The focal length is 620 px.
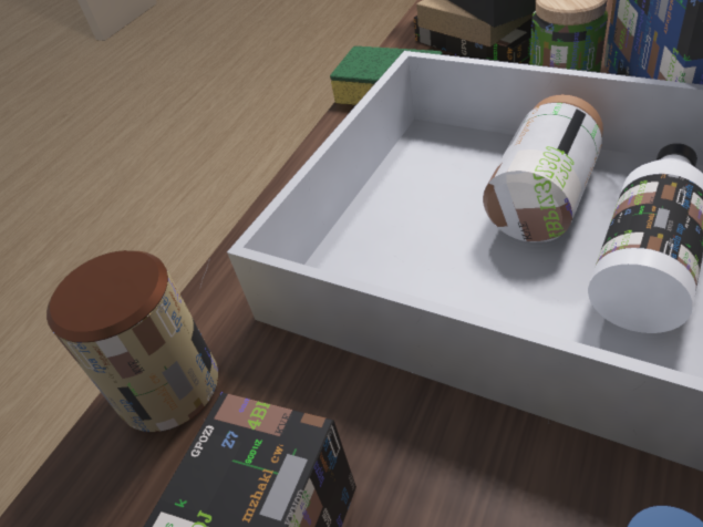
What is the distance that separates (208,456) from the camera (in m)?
0.322

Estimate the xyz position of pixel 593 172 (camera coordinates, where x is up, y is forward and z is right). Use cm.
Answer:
(8.2, 55.0, 21.9)

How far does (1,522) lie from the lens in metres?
0.406

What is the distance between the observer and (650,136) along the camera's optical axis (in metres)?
0.540

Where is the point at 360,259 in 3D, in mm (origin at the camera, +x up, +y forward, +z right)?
(3, 518, 8)

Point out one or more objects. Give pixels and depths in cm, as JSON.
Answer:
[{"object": "can", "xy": [134, 339], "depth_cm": 36.7}, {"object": "jar", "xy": [569, 28], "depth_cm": 58.2}, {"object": "bottle", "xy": [654, 245], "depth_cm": 39.2}]

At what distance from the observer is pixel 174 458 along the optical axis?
417 mm

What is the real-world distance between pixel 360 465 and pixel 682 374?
0.196m

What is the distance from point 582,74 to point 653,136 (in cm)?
8.4

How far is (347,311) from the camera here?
0.420 meters

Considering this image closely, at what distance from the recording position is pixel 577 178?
46.8 cm

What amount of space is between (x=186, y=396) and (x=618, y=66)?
535mm

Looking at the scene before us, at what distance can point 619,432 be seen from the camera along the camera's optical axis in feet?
1.203

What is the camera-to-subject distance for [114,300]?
37.3 cm
